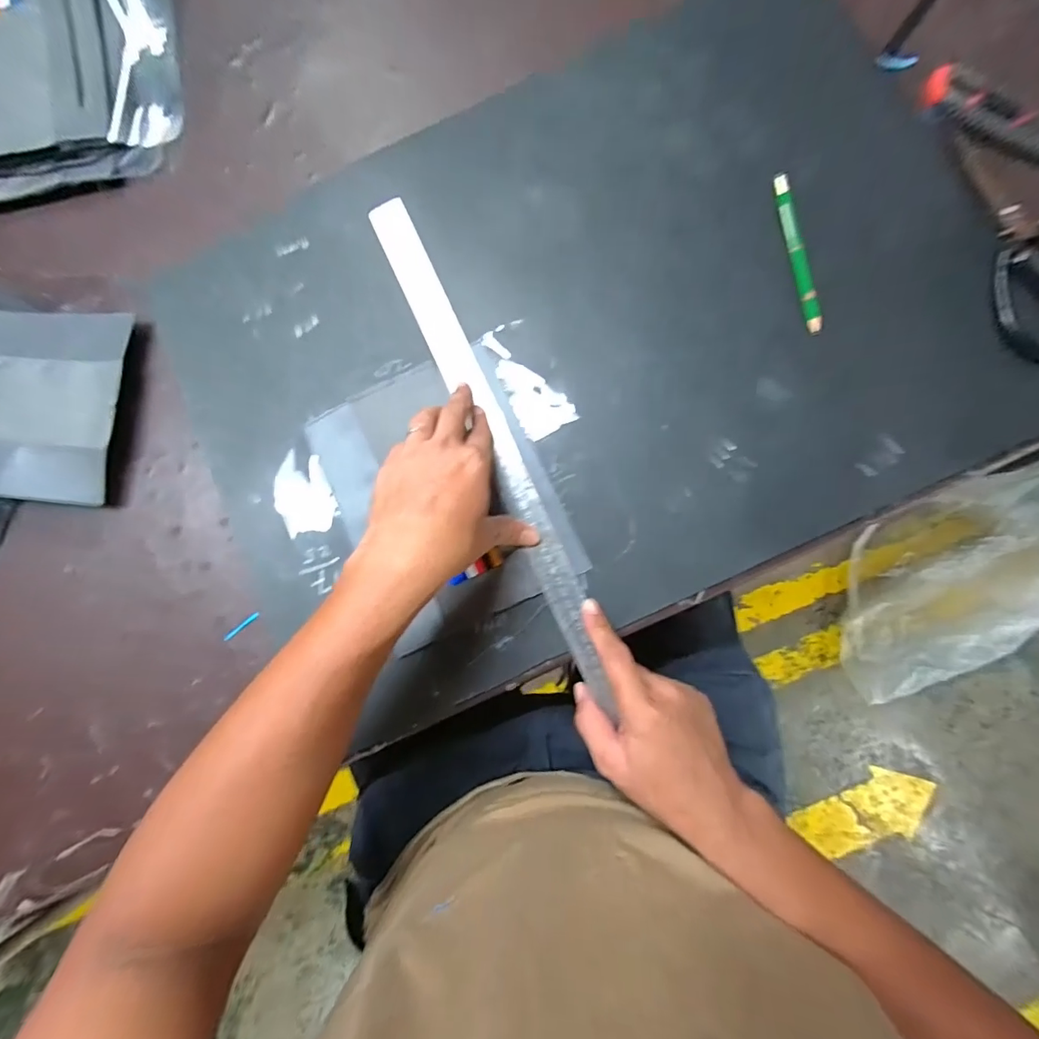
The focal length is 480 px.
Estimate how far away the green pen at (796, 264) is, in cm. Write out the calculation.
Edges: (777, 175), (817, 334)
Physical span across the view ≈ 13.4 cm
Span in the image = sqrt((817 - 777)^2 + (334 - 175)^2) = 164 px
Distance = focal length * physical span / span in the image = 480 * 13.4 / 164 = 39.2 cm
